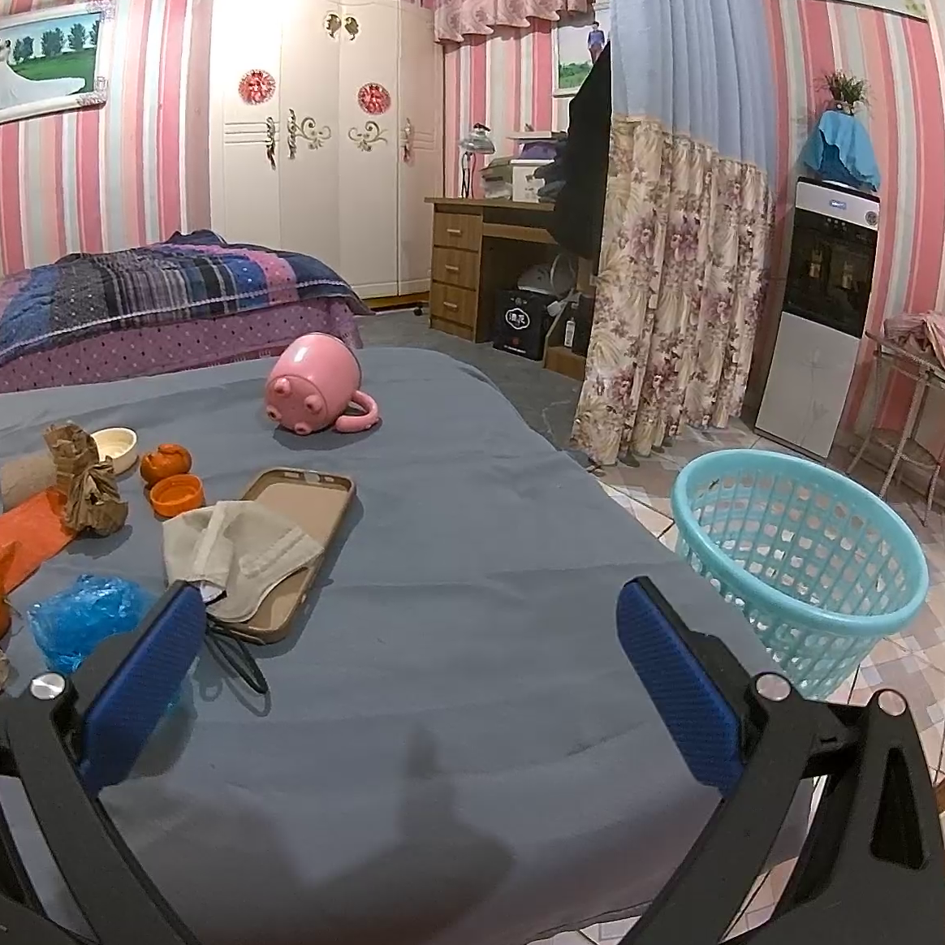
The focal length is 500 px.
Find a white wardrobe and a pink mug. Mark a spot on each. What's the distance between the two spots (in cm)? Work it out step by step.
White wardrobe: pixel (326, 83), depth ≈ 236.7 cm
Pink mug: pixel (313, 383), depth ≈ 41.6 cm
Offset in the image plane ≈ 204.1 cm
Depth offset = 236.7 - 41.6 = 195.1 cm
Straight-line distance = sqrt(offset in the image plane^2 + depth offset^2) = sqrt(204.1^2 + 195.1^2) = 282.3 cm
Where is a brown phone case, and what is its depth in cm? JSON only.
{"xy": [308, 497], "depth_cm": 34.6}
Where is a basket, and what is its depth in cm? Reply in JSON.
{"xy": [791, 541], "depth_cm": 39.6}
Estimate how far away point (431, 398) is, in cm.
51.0
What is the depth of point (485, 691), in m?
0.21
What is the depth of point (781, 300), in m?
1.48
